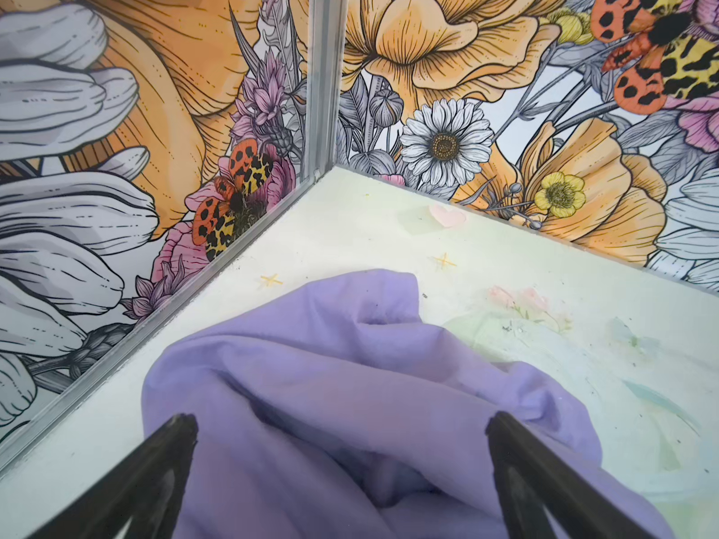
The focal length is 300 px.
- depth from camera for the spot at pixel (583, 59)
In millimetres, please.
- About 344 mm
- Seen from the camera, which is farther off, the spot at pixel (619, 426) or the spot at pixel (445, 54)?
- The spot at pixel (445, 54)
- What's the as-the-crow-flies distance from the spot at pixel (619, 426) to the spot at pixel (264, 262)? In millimetres, please.
- About 335 mm
- From this vantage point, how far off is the spot at pixel (53, 404)? In millimetres, please.
- About 240 mm
- how far away is the spot at pixel (317, 112) from the camera in this shot
In millimetres, please.
- About 452 mm
- How far would I have to move to get from the spot at pixel (317, 112) to the spot at pixel (477, 179) in a straight line? In millimetres, please.
- About 259 mm
- Looking at this photo, what's the depth of the spot at pixel (477, 179)? In millimetres, please.
- About 460 mm
